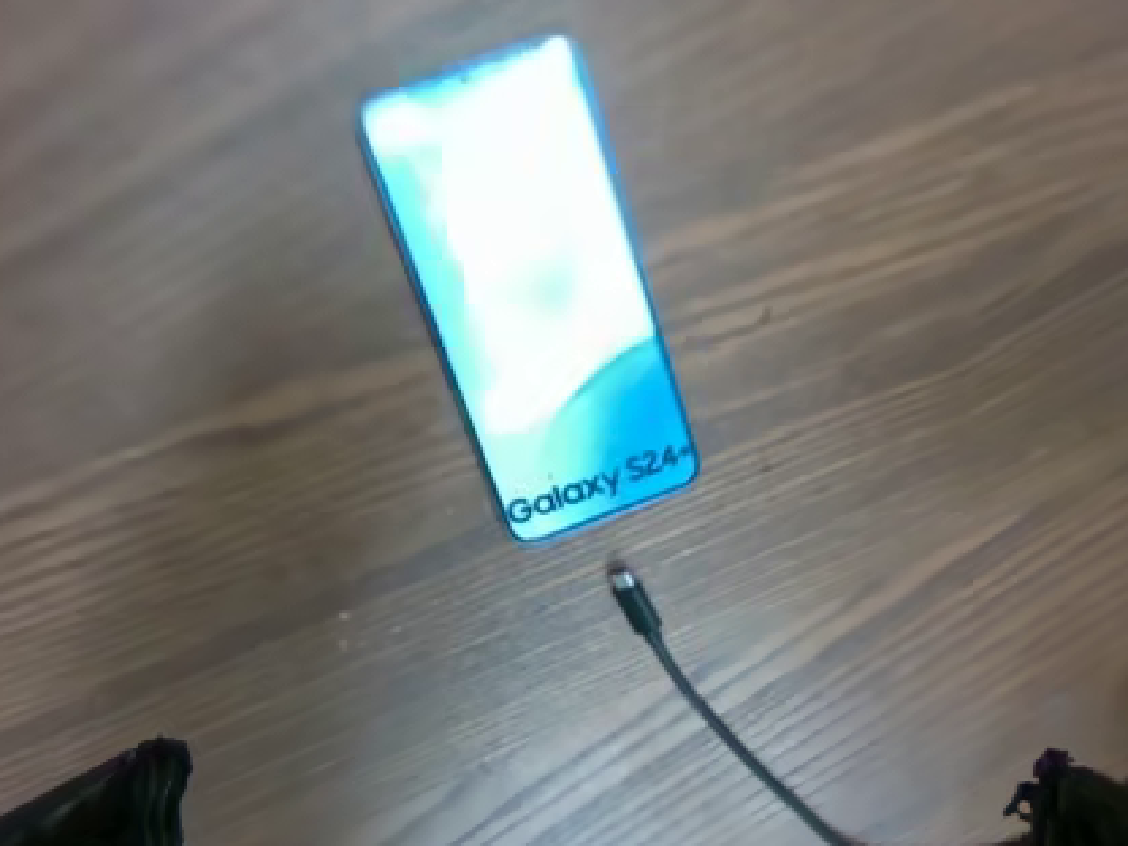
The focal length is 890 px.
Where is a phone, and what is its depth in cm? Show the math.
Position in the image: (486, 134)
Opposite edges: (460, 68), (617, 510)
Size in pixels = √((617 − 460)² + (510 − 68)²) = 469 px
Actual size ≈ 15.5 cm
Depth = focal length × actual size ÷ size in pixels = 890 × 15.5 ÷ 469 = 29.4 cm
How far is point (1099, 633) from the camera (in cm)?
39.1
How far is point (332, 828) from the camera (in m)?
0.335
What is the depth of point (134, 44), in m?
0.260
